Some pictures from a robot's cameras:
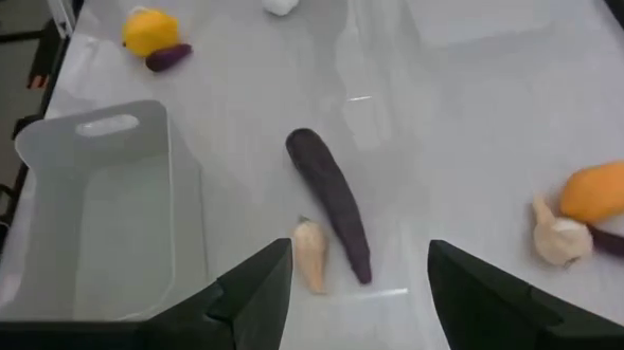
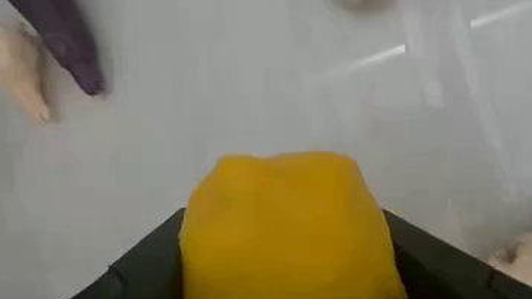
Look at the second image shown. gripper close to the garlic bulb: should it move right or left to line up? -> Left
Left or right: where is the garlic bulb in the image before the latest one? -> Right
